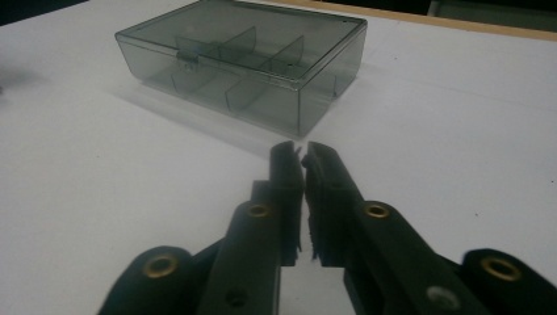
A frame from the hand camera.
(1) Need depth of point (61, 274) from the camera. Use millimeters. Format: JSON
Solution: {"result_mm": 141}
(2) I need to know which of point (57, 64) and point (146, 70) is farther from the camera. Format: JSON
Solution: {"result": "point (57, 64)"}
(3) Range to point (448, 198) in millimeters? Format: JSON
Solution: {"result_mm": 167}
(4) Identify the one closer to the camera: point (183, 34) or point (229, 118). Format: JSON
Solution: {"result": "point (229, 118)"}
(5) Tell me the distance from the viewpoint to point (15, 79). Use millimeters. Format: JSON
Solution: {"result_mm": 294}
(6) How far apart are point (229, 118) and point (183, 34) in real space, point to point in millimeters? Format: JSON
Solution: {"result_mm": 110}
